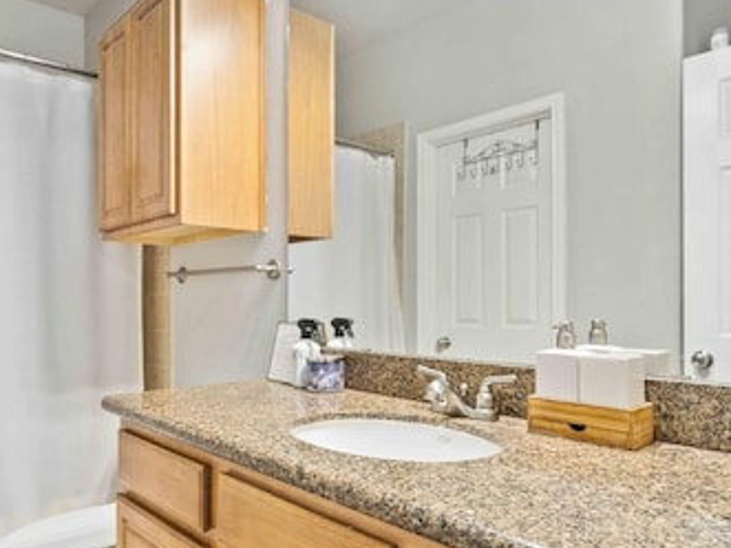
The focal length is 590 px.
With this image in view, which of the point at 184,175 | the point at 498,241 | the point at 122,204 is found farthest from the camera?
the point at 122,204

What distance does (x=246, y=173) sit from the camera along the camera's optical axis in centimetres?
170

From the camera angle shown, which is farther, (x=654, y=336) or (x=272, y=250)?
(x=272, y=250)

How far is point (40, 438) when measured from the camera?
77.6 inches

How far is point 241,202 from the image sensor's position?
169 centimetres

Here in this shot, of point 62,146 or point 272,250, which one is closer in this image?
point 272,250

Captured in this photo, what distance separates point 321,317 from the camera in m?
1.68

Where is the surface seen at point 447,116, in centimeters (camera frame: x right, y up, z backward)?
(17, 35, -139)

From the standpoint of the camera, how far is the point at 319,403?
136cm

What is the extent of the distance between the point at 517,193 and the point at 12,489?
1.89 meters

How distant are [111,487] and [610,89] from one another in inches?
81.8

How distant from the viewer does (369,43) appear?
1.57 m

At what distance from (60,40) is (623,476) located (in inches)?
111

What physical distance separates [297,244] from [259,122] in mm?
374

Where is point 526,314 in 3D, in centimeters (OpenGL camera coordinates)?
(31, -9, -124)

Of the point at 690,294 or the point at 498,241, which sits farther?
the point at 498,241

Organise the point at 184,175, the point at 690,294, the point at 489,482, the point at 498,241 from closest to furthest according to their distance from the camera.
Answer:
the point at 489,482, the point at 690,294, the point at 498,241, the point at 184,175

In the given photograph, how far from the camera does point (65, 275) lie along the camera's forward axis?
2066 millimetres

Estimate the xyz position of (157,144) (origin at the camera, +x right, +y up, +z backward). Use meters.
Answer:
(-0.60, 0.36, -1.65)

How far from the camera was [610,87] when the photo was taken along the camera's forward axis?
1.15 metres

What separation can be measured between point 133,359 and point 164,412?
1.12 m

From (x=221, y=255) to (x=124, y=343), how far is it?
625 millimetres

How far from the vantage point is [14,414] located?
1910mm
